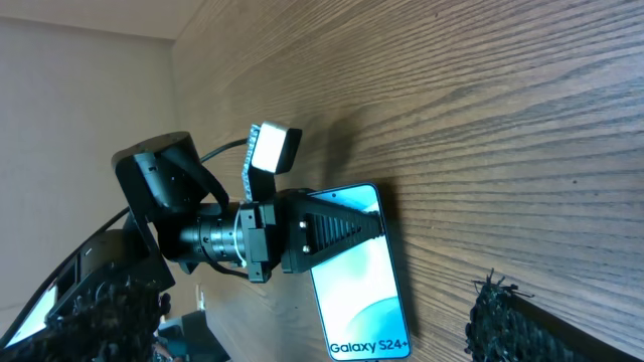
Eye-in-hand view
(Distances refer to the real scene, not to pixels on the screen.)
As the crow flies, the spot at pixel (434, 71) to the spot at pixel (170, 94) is 33 inches.
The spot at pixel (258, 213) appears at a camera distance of 10 inches.
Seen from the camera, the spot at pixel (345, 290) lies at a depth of 12 inches.
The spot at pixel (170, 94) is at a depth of 36 inches.
